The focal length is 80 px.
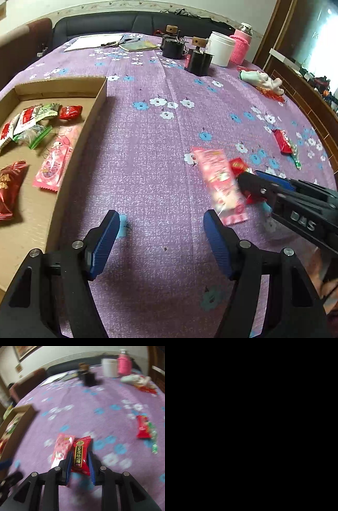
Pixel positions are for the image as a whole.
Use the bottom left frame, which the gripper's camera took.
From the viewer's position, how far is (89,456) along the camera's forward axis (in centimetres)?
10.4

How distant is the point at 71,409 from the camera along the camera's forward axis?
0.206 meters

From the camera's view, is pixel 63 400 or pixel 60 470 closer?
pixel 60 470

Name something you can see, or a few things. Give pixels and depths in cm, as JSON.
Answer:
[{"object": "tablecloth", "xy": [89, 407], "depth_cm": 19.9}, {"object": "red candy packet", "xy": [80, 455], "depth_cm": 10.9}]

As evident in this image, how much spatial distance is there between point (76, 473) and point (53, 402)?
23.6 cm

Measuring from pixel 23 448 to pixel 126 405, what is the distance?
11.68 inches

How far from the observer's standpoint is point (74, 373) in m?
0.456

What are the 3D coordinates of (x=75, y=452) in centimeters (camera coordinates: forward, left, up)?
(11.4, 1.1, -3.7)

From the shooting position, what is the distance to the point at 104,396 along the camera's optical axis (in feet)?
0.707

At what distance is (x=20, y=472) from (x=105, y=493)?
0.616 feet

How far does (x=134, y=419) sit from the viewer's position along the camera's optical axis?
0.150 meters

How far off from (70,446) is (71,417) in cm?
8.6

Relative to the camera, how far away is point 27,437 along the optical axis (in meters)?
0.178

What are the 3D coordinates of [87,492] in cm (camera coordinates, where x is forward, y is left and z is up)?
(8.7, -0.8, -9.5)

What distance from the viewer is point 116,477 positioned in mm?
63

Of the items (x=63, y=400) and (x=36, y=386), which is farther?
(x=36, y=386)

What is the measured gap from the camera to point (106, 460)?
114 mm

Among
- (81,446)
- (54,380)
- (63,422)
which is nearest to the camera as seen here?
(81,446)
